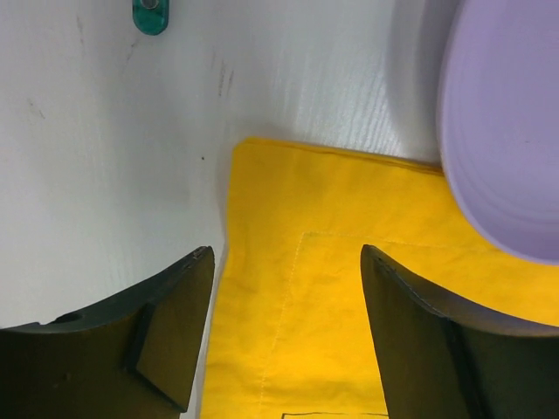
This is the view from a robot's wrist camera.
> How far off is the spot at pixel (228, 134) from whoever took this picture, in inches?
Approx. 6.0 in
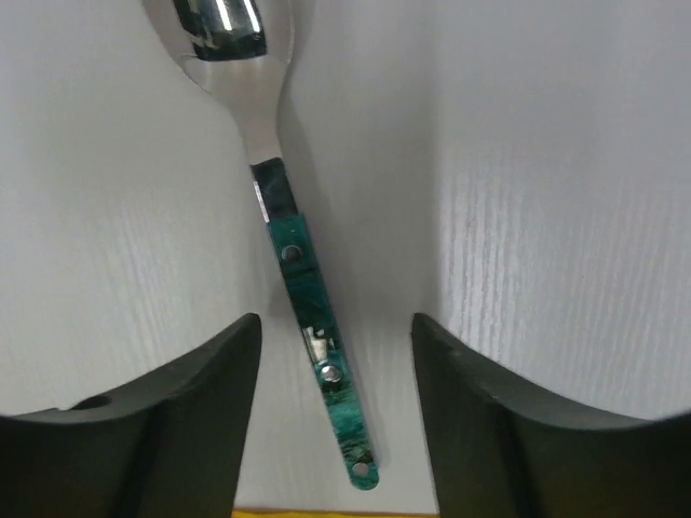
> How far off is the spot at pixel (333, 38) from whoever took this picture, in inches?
Approx. 5.1 in
